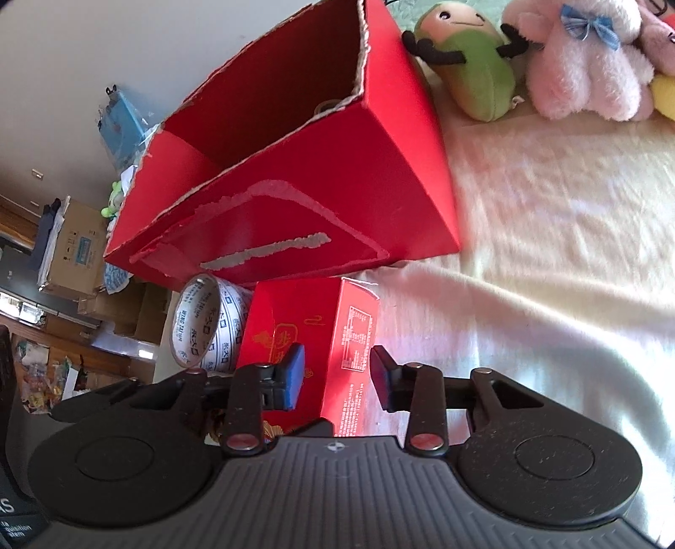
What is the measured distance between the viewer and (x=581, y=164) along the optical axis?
15.7 cm

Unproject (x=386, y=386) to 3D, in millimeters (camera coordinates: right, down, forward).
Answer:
(16, 36, 96)

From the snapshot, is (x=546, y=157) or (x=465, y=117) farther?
(x=465, y=117)

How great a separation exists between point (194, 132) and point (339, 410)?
351 millimetres

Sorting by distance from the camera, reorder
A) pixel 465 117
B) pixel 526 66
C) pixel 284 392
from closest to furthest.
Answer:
1. pixel 284 392
2. pixel 526 66
3. pixel 465 117

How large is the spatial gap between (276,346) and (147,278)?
0.183 metres

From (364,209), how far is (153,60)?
0.837 metres

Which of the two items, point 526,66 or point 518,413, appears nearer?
point 518,413

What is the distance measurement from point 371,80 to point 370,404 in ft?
0.593

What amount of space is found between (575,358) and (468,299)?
0.075 meters

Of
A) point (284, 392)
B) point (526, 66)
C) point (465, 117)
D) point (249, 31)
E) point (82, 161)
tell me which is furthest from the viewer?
point (82, 161)

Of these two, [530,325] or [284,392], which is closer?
[284,392]

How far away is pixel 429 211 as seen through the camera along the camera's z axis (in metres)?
0.156

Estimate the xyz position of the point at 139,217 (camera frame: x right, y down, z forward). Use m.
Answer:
(-0.213, -0.060, 0.291)

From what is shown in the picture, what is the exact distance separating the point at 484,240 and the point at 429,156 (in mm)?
66

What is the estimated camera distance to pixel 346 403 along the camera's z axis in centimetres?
17.6

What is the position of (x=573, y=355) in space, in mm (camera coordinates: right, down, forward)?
(127, 44, 129)

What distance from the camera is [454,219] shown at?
0.189 meters

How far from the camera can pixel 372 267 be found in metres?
0.225

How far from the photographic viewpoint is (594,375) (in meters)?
0.118

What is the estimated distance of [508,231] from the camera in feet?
0.586

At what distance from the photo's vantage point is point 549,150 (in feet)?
0.571

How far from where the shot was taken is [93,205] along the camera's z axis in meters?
1.351
